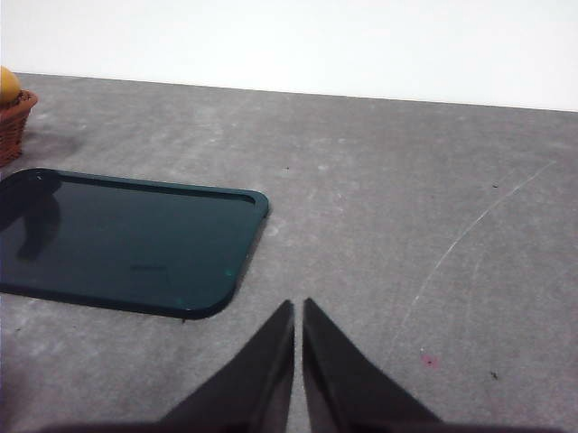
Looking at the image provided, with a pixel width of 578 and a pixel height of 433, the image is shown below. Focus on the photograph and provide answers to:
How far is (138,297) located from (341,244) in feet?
0.535

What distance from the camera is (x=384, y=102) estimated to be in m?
0.662

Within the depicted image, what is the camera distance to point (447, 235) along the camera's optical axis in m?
0.359

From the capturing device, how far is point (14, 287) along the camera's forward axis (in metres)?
0.285

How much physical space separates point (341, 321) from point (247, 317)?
6.3 cm

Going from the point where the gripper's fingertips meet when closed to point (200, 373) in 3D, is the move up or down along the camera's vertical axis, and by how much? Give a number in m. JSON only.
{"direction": "down", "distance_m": 0.063}

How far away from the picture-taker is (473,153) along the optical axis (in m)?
0.504

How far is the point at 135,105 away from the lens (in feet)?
2.022

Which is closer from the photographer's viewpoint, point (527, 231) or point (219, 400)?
point (219, 400)

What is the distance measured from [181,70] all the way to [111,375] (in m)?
0.584

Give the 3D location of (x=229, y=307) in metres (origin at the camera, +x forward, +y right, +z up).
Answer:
(0.282, -0.046, -0.064)

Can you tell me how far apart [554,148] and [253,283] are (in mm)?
446

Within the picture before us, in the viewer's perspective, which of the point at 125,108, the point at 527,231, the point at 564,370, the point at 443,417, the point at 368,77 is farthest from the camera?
the point at 368,77

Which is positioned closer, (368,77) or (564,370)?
(564,370)

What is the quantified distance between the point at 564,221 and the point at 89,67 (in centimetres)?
75.4

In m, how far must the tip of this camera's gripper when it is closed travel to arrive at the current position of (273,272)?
0.192

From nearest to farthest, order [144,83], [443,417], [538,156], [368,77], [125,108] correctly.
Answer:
[443,417], [538,156], [125,108], [368,77], [144,83]

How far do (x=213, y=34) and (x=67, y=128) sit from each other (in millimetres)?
274

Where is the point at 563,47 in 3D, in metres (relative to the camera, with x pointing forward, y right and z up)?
(0.593, 0.389, 0.245)

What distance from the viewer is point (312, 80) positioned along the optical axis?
675mm

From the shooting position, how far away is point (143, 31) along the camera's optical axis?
677 millimetres

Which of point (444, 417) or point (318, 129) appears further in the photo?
point (318, 129)

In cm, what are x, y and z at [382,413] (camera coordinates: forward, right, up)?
(6.8, 1.4, -3.3)

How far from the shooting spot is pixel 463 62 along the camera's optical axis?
2.051 ft

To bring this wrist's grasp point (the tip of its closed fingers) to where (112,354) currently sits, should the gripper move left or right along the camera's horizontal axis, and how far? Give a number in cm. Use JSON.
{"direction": "left", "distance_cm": 11.2}

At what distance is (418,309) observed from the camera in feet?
0.934

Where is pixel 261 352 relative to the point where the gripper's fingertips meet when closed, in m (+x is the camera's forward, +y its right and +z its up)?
(-0.034, -0.009, 0.000)
